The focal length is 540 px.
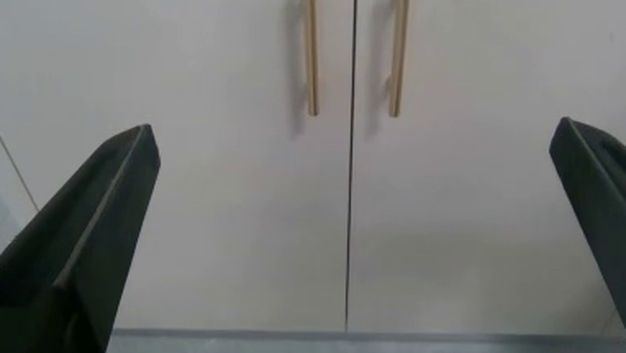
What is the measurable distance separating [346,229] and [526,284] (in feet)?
0.978

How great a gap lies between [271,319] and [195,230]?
0.233 metres

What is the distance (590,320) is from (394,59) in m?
0.609

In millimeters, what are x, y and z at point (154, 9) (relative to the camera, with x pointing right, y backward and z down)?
(-146, -486, -155)

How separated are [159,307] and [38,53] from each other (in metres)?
0.454

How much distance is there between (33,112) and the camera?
57.5 centimetres

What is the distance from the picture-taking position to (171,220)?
0.693 metres

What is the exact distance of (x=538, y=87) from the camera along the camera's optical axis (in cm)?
53.7

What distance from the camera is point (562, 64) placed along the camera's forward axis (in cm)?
51.8

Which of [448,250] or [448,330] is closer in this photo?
[448,250]

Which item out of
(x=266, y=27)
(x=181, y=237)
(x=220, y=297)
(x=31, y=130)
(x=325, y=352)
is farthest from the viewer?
(x=325, y=352)

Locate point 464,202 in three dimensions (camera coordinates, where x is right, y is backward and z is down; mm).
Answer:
(190, -661, 33)

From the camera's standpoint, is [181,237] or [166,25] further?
[181,237]

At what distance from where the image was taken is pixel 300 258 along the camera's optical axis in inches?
29.26

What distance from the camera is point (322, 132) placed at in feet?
1.920

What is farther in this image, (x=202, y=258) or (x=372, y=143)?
(x=202, y=258)

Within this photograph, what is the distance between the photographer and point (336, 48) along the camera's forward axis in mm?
510

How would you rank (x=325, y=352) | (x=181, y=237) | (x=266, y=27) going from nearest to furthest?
(x=266, y=27) → (x=181, y=237) → (x=325, y=352)

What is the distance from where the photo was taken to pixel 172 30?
1.643 ft

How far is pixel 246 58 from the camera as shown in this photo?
0.520m

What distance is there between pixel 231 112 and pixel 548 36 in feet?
1.070

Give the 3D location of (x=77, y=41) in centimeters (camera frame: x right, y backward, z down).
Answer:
(-22.9, -51.3, -13.1)

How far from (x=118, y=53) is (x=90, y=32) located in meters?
0.032
